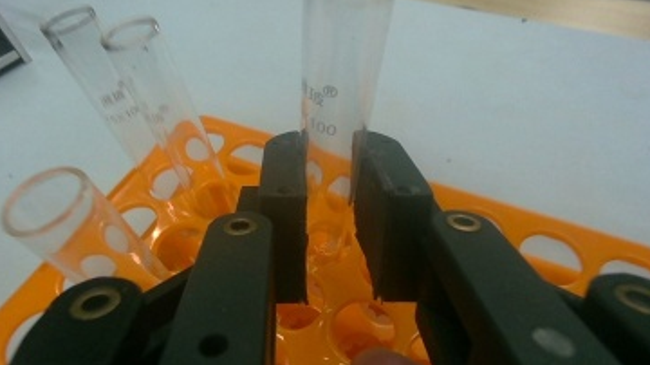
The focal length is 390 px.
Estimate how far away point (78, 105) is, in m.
0.27
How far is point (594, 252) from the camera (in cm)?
12.2
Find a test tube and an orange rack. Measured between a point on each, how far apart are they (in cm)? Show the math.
Test tube: pixel (134, 44), depth ≈ 9.9 cm
Orange rack: pixel (345, 324), depth ≈ 11.6 cm
Offset across the image ≈ 9.5 cm
Depth offset = 11.6 - 9.9 = 1.7 cm
Straight-line distance = sqrt(offset across the image^2 + depth offset^2) = sqrt(9.5^2 + 1.7^2) = 9.7 cm
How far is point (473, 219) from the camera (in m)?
0.08
